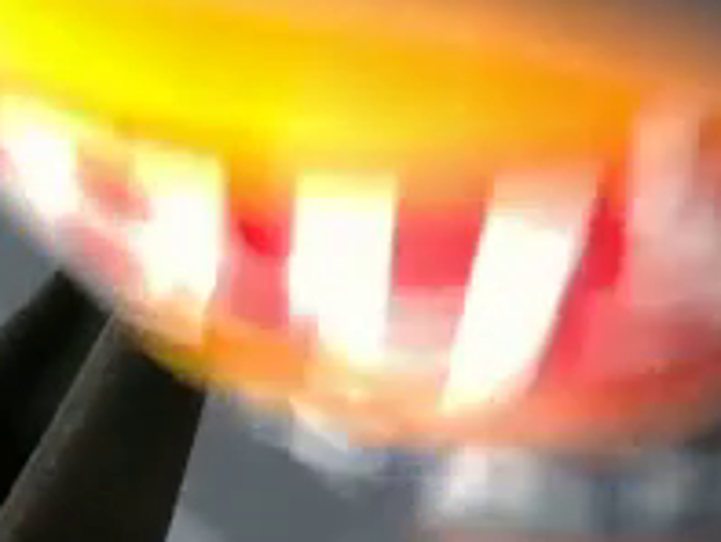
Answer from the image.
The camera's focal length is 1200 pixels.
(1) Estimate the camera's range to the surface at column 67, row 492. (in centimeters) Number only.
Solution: 8.8
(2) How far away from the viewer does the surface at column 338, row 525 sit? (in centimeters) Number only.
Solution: 23.1
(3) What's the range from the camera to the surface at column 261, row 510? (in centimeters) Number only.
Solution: 23.8
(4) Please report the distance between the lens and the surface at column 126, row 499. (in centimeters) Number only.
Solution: 9.8
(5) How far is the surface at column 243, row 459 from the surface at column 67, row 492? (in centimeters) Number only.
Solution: 15.7
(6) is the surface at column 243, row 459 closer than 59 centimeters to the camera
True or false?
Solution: True.
